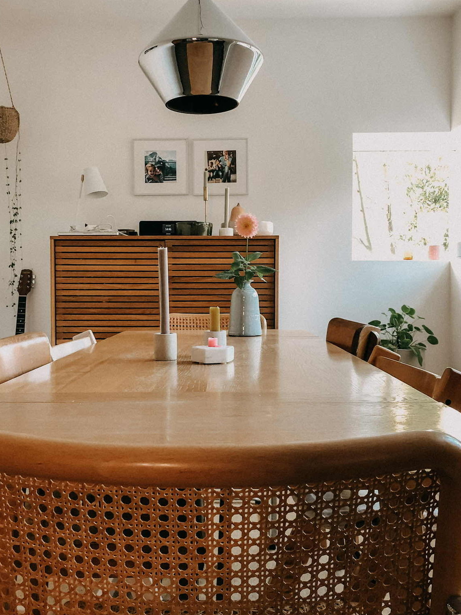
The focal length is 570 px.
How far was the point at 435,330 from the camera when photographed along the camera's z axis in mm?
4906

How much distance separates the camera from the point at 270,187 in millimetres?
4866

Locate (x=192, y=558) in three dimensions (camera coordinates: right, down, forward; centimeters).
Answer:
(-3, 19, 43)

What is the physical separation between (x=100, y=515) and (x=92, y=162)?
473 centimetres

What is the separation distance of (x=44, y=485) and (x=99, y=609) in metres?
0.11

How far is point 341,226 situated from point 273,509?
4642 millimetres

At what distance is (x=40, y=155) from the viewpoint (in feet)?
15.7

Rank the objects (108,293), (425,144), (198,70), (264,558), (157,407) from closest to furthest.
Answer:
(264,558) → (157,407) → (198,70) → (108,293) → (425,144)

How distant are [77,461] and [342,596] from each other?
24cm

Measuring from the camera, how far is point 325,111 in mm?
4875

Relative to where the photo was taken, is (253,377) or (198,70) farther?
(198,70)

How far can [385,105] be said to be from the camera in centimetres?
487

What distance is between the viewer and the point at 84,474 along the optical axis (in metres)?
0.40

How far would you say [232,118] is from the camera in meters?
4.84

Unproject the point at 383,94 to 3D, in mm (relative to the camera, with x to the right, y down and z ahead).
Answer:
(1293, -1801, 4866)

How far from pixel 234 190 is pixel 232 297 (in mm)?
2723

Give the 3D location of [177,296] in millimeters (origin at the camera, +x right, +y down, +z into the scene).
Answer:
(-412, -87, 4358)

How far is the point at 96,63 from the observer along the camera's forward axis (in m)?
4.81

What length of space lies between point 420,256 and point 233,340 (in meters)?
3.35

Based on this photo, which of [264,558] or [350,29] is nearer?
[264,558]

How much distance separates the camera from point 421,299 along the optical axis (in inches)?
193

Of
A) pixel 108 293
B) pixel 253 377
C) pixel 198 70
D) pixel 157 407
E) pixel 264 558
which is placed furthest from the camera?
pixel 108 293

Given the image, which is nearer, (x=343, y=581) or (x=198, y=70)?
(x=343, y=581)
